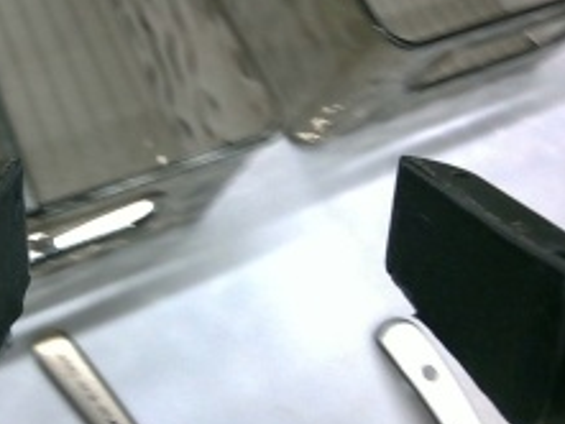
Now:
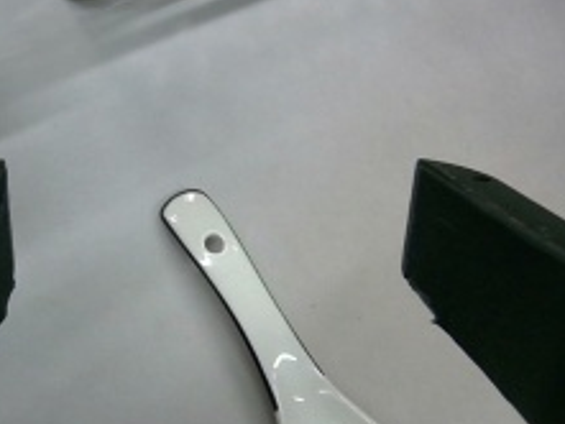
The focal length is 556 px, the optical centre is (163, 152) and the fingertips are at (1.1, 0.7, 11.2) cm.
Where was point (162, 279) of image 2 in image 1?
[380, 398]
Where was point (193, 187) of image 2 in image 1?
[403, 316]
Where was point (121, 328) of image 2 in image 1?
out of view
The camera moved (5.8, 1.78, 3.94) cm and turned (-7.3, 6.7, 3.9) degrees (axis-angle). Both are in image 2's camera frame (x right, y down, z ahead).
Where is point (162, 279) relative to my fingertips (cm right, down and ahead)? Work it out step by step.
In image 1: (380, 398)
Lens distortion: small
Corrected for the turn = (380, 398) rotated by (7.3, -6.7, -3.9) degrees = (313, 298)
Parallax in x = 313 - 162 = 151 px
Pixels from centre = 313 - 163 = 150 px
Depth = (focal length · move right - pixels from centre · move ahead) / parallax = (556 · 5.8 - 150 · 3.94) / 151 = (3224.8 - 591) / 151 = 2633.8 / 151 = 17.4 cm
Right of the camera = (x - centre x) · depth / focal length = (162 - 163) · 17.4 / 556 = 0.0 cm
Down from the camera = (y - centre y) · depth / focal length = (279 - 152) · 17.4 / 556 = 4.0 cm
Offset = (right, down, depth) - fingertips = (0.0, 4.0, 17.4) - (1.1, 0.7, 11.2) = (-1.1, 3.3, 6.2) cm
Between the fingers? no
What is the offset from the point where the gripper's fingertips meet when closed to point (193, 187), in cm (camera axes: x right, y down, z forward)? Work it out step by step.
In image 1: (403, 316)
Lens distortion: small
Corrected for the turn = (403, 316) rotated by (7.3, -6.7, -3.9) degrees = (332, 223)
Parallax in x = 332 - 193 = 139 px
Pixels from centre = 332 - 163 = 169 px
Depth = (focal length · move right - pixels from centre · move ahead) / parallax = (556 · 5.8 - 169 · 3.94) / 139 = (3224.8 - 665.86) / 139 = 2558.94 / 139 = 18.4 cm
Right of the camera = (x - centre x) · depth / focal length = (193 - 163) · 18.4 / 556 = 1.0 cm
Down from the camera = (y - centre y) · depth / focal length = (187 - 152) · 18.4 / 556 = 1.2 cm
Offset = (right, down, depth) - fingertips = (1.0, 1.2, 18.4) - (1.1, 0.7, 11.2) = (-0.1, 0.5, 7.2) cm
Between the fingers? no
